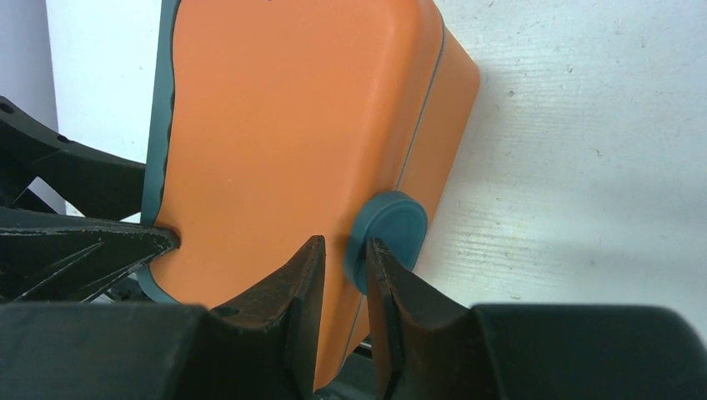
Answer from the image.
tool tip to the round teal latch along axis (mm) = 9
sideways offset of the round teal latch from fingertips (mm; use signs: + is right) = 20
